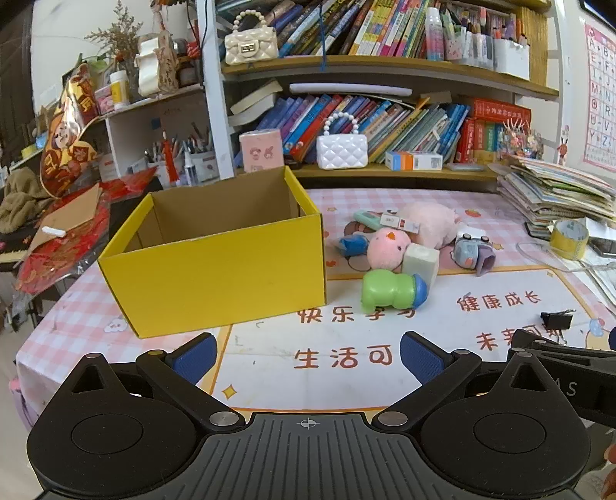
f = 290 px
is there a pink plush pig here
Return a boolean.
True
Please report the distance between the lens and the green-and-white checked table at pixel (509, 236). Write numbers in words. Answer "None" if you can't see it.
None
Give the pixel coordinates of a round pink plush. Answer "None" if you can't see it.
(387, 248)
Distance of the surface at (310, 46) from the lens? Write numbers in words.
Twenty-two inches
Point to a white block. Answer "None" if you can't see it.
(421, 262)
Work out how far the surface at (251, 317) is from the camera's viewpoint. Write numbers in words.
Thirteen inches
